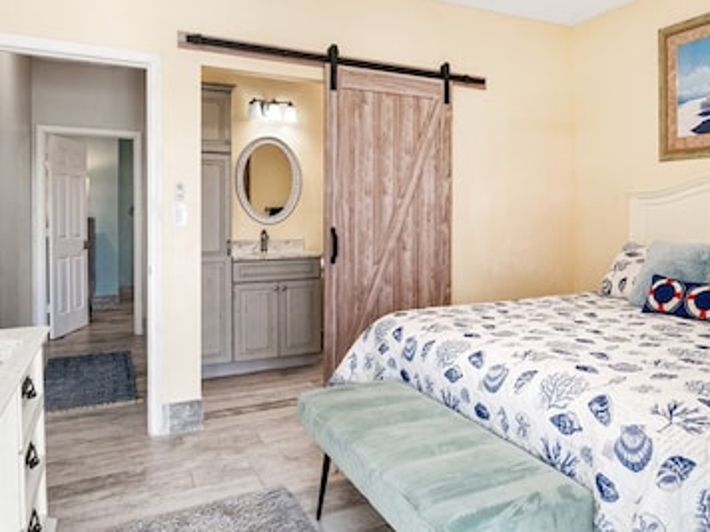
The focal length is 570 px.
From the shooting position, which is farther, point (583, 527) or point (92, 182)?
point (92, 182)

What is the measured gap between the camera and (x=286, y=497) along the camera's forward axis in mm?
2684

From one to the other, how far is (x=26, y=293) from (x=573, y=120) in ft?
17.1

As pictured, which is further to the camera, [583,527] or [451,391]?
[451,391]

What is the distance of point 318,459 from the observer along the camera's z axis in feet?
10.1

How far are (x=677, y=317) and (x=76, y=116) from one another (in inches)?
214

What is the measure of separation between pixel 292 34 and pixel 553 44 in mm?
2205

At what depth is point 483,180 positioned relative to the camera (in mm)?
4330

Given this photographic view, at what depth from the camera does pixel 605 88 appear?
4.18 metres

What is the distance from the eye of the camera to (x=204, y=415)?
3774mm

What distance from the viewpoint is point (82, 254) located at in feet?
22.2

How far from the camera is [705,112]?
3345mm

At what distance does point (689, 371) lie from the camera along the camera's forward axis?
1.83 meters

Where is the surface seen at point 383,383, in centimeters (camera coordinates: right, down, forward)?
(15, 52, 263)

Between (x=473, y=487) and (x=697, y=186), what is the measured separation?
107 inches

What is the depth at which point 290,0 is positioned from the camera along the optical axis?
144 inches

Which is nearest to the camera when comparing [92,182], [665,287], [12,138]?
[665,287]

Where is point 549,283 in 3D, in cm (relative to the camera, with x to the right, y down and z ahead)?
(162, 14, 460)

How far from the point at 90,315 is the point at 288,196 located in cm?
342

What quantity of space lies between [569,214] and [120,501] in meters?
3.66

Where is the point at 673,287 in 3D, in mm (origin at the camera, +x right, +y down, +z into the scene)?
(1632, 113, 2772)

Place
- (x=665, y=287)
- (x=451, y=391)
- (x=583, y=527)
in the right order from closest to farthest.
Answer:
(x=583, y=527) → (x=451, y=391) → (x=665, y=287)

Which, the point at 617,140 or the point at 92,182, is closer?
the point at 617,140
